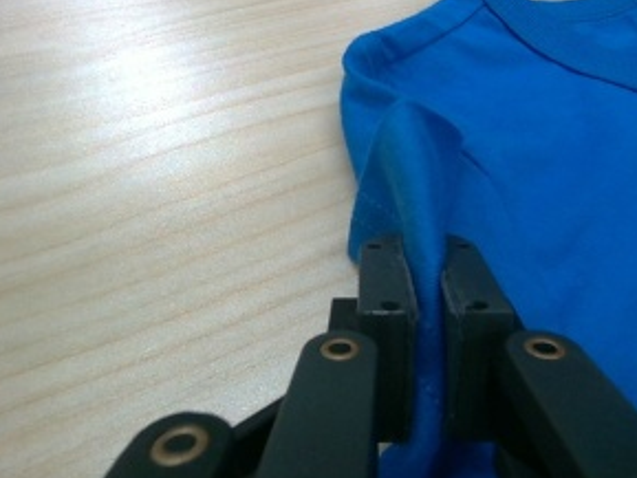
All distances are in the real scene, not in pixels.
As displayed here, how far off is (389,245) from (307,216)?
0.038m

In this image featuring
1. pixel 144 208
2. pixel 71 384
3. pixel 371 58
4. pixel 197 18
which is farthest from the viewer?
pixel 197 18

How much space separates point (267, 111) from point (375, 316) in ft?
0.319

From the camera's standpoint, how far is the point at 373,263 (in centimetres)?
9.0

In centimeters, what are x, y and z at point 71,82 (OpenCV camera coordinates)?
(-7.8, -5.0, 16.3)

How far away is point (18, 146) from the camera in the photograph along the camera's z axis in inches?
5.83

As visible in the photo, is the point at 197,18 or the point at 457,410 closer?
the point at 457,410

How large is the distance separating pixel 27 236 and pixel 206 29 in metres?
0.094

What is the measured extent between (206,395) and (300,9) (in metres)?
0.144

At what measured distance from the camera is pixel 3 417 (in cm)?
10.6

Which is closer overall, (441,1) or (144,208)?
(144,208)

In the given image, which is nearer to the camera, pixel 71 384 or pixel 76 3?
pixel 71 384

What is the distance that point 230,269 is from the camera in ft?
0.400

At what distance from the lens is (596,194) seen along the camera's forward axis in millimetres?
116

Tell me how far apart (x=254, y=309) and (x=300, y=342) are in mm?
14

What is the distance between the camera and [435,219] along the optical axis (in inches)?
4.00

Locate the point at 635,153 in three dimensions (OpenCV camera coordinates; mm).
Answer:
(92, -25, 128)

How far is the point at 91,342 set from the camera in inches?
4.47

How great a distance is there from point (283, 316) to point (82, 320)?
0.150 feet

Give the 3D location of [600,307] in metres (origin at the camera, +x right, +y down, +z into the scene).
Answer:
(0.058, 0.014, 0.092)

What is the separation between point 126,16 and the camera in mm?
183

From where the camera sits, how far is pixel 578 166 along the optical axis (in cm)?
12.4

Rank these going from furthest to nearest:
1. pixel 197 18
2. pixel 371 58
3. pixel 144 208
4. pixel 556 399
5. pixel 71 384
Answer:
pixel 197 18 → pixel 371 58 → pixel 144 208 → pixel 71 384 → pixel 556 399
